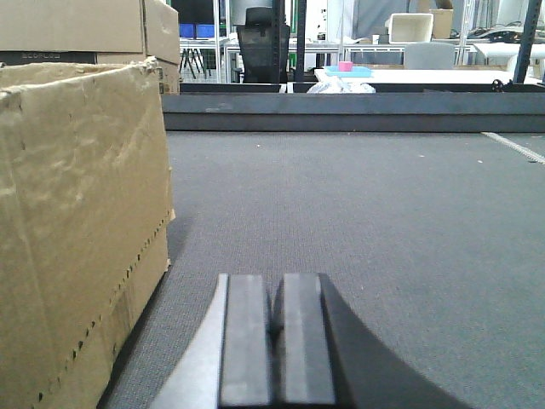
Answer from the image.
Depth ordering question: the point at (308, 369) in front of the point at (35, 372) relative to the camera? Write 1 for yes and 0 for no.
1

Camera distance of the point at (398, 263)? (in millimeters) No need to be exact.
Around 433 mm.

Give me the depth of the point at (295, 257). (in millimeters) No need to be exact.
Around 450 mm.

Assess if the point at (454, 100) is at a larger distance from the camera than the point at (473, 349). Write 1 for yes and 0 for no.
1

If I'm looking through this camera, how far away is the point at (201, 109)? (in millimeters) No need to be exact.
Around 1261 mm.

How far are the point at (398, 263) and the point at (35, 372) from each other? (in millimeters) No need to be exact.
Around 333 mm.

